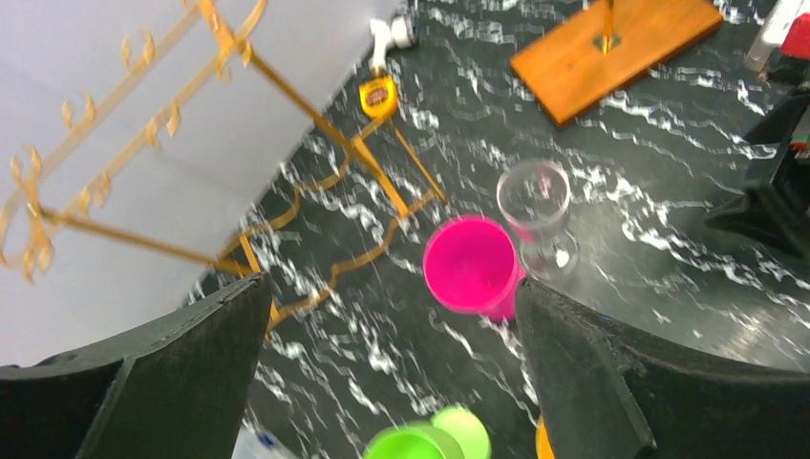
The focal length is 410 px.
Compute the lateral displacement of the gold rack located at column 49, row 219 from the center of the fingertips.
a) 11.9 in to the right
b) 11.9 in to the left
b
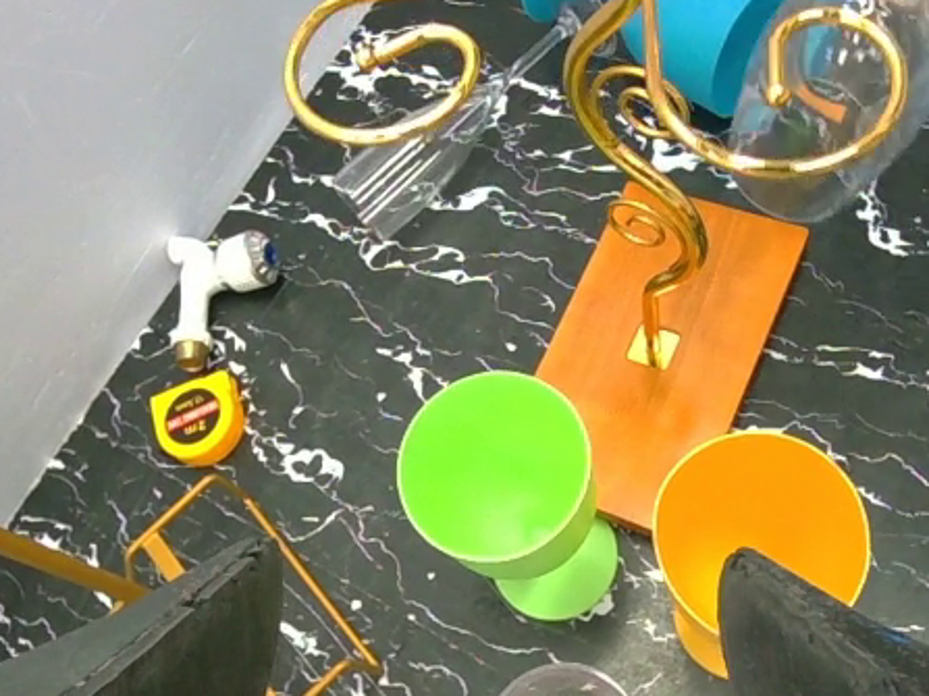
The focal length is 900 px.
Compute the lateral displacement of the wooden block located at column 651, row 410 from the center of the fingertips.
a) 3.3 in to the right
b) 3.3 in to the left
a
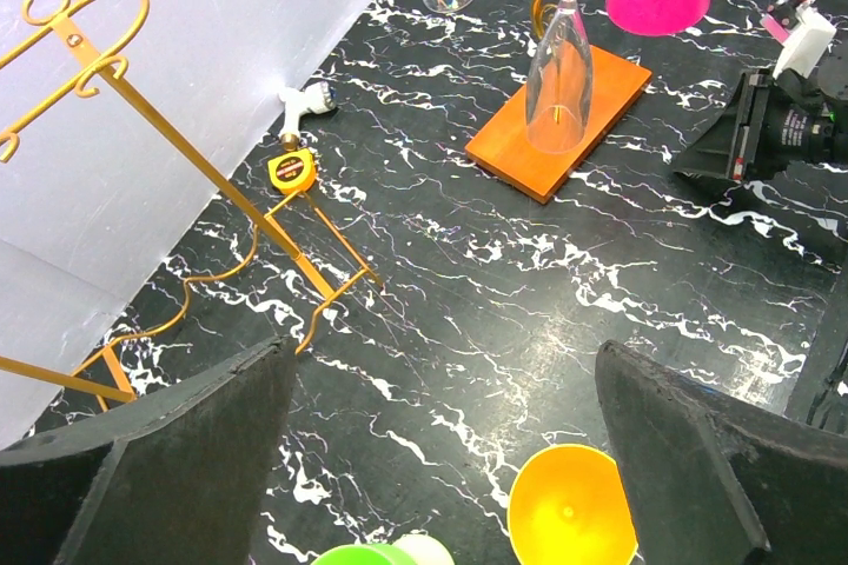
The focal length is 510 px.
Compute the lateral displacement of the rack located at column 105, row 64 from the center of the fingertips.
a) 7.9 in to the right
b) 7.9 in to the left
b
